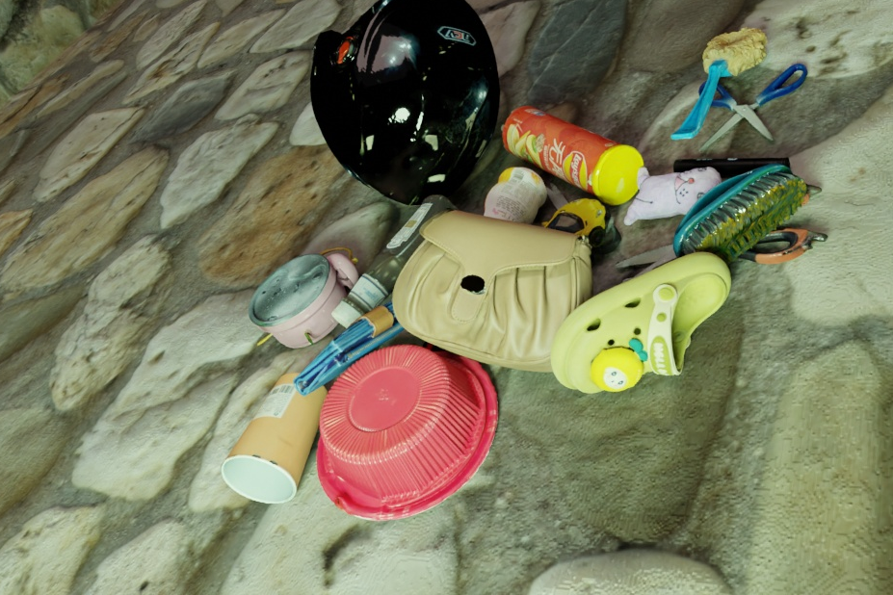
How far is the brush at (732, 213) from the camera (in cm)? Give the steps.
Edges: (676, 256), (790, 170)
Actual size across the line of sight ≈ 14.1 cm
Size in the image = √((790 - 676)² + (256 - 170)²) = 143 px
Focal length ≈ 880 px
Depth = focal length · actual size / size in the image = 880 · 14.1 / 143 = 86.8 cm
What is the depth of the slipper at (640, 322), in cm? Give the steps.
Edges: (551, 367), (730, 286)
Actual size across the line of sight ≈ 18.0 cm
Size in the image = √((730 - 551)² + (367 - 286)²) = 196 px
Depth = focal length · actual size / size in the image = 880 · 18.0 / 196 = 80.8 cm
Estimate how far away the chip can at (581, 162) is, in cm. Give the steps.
Edges: (506, 119), (638, 185)
Actual size across the line of sight ≈ 18.2 cm
Size in the image = √((638 - 506)² + (185 - 119)²) = 148 px
Depth = focal length · actual size / size in the image = 880 · 18.2 / 148 = 108.2 cm
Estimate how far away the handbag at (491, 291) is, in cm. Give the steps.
Edges: (409, 258), (589, 297)
Actual size across the line of sight ≈ 18.5 cm
Size in the image = √((589 - 409)² + (297 - 258)²) = 184 px
Depth = focal length · actual size / size in the image = 880 · 18.5 / 184 = 88.5 cm
